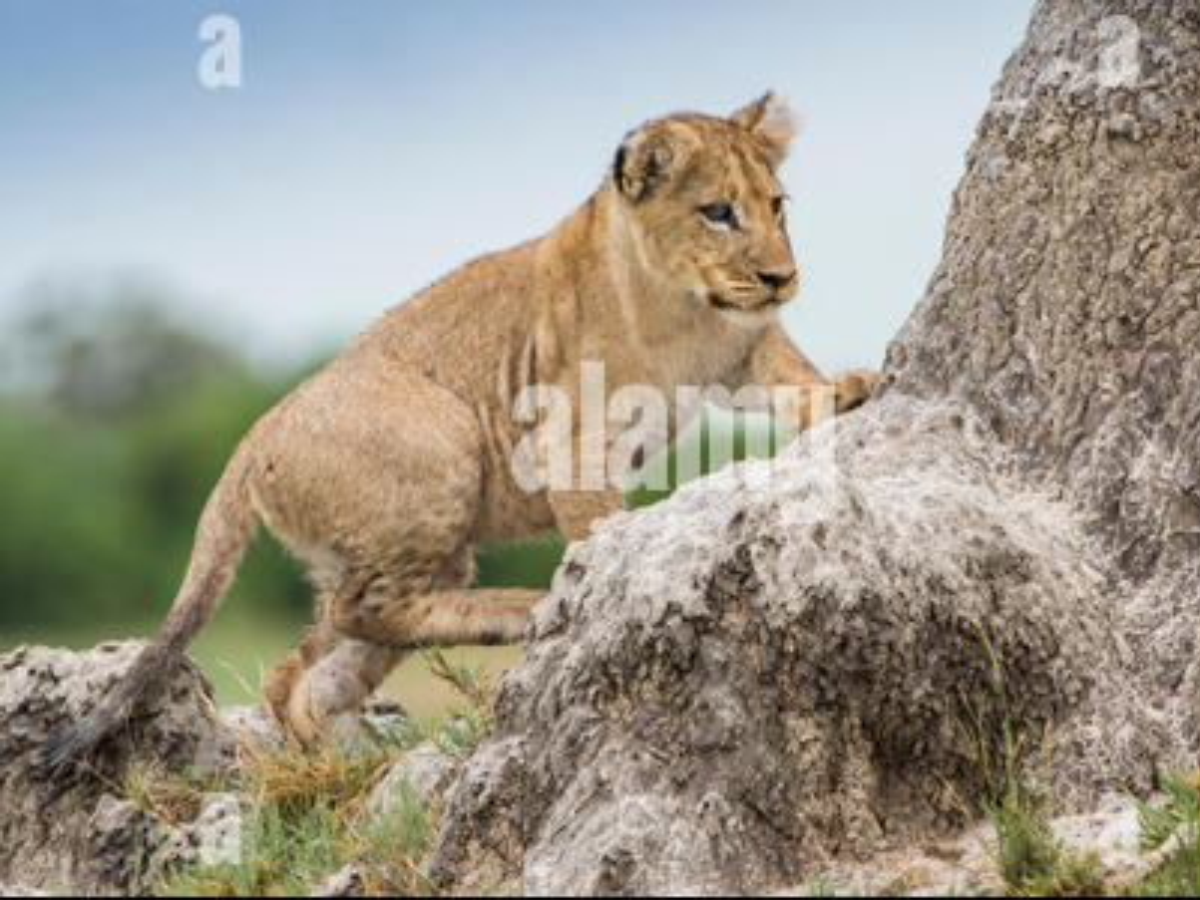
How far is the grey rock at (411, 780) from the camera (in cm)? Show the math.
Opposite edges: (375, 818), (443, 750)
Real span ≈ 31.4 cm
Apparent span = √((443 − 375)² + (818 − 750)²) = 96 px
Focal length ≈ 1860 px
Depth = focal length × real span ÷ apparent span = 1860 × 31.4 ÷ 96 = 608.4 cm
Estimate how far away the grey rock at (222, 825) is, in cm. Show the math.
Opposite edges: (219, 793), (219, 866)
Real span ≈ 24.5 cm
Apparent span = 866 − 793 = 73 px
Depth = focal length × real span ÷ apparent span = 1860 × 24.5 ÷ 73 = 624.2 cm
